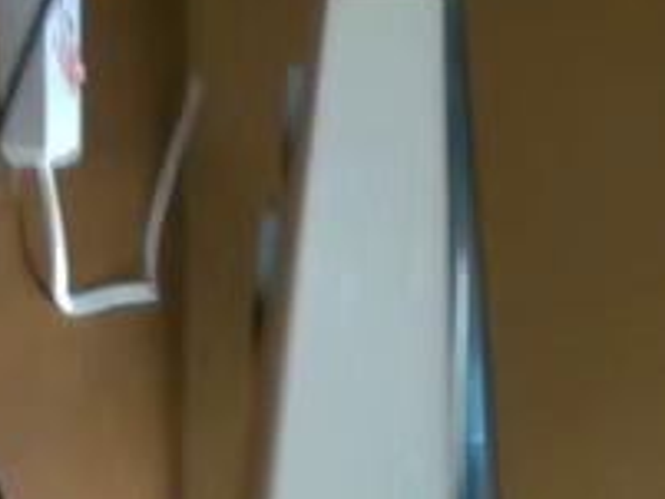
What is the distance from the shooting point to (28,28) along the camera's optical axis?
1.785 ft

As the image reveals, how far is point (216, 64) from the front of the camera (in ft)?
3.112

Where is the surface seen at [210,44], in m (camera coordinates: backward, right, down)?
(-0.948, -0.103, -0.173)

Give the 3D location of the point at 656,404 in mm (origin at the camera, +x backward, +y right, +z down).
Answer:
(-921, 285, 137)

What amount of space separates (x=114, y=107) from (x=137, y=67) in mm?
75

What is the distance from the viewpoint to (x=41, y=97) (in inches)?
21.59

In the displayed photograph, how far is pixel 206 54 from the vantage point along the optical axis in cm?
94.9

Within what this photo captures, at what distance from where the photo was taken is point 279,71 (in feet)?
3.080

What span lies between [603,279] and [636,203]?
0.230 feet

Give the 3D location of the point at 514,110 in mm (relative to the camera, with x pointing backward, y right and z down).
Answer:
(-909, 154, -115)

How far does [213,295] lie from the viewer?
97.0 cm

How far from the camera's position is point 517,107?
90.8 centimetres

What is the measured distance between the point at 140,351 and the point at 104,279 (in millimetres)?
116

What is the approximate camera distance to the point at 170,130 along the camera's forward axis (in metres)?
0.909

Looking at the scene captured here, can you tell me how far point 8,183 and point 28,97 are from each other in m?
0.047

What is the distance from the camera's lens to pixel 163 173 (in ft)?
2.944

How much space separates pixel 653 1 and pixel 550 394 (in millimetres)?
342
